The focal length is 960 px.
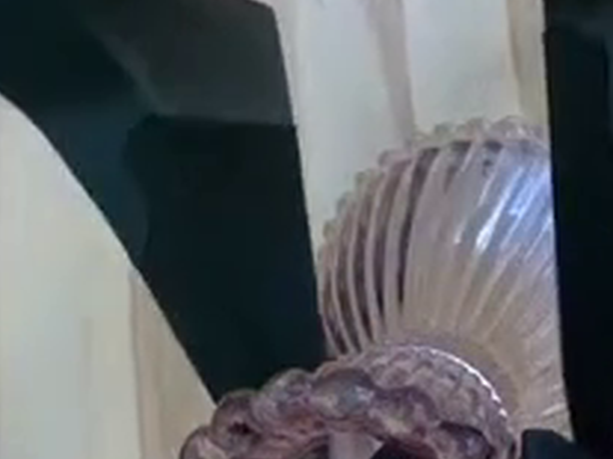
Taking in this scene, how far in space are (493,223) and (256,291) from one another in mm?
33

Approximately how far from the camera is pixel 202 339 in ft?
0.396

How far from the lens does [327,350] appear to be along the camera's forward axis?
0.428 feet

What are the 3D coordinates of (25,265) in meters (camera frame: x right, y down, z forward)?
(-0.117, 0.016, 0.419)

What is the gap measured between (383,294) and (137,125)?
0.038 metres

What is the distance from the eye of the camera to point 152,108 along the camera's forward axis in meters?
0.116

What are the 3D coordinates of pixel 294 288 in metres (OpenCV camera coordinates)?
(-0.001, 0.008, 0.131)

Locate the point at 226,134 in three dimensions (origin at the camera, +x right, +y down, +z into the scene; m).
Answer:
(-0.010, -0.012, 0.129)

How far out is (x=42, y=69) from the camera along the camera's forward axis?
0.382 ft

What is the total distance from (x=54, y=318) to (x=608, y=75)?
13.55 inches

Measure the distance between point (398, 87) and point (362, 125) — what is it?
22mm

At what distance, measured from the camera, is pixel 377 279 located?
0.427 feet

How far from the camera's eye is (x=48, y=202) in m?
0.426

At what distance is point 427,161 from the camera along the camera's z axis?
5.38 inches

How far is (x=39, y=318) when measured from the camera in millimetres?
410

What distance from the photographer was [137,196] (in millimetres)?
120
